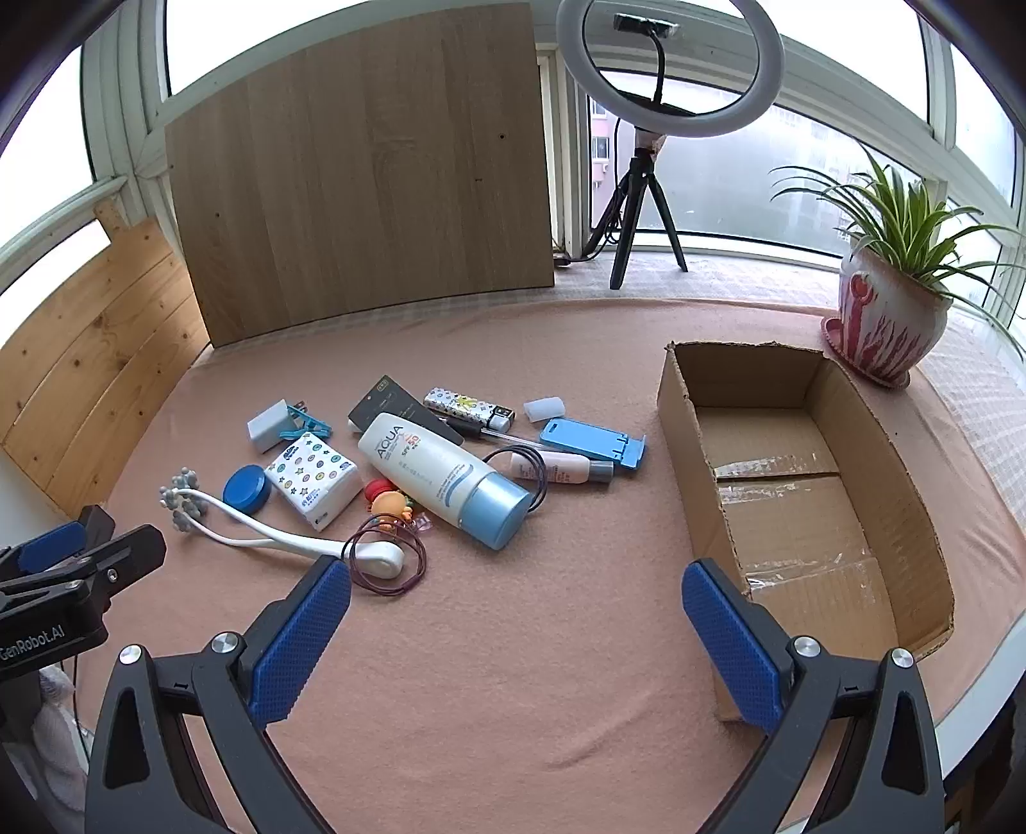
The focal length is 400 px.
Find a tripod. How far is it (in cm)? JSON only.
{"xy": [639, 178], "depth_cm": 40.2}
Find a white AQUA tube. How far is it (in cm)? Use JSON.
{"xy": [429, 467], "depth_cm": 26.0}
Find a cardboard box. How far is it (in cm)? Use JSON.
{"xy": [799, 496], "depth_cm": 24.4}
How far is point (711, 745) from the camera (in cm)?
15.0
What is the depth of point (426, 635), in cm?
21.4
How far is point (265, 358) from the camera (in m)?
0.45
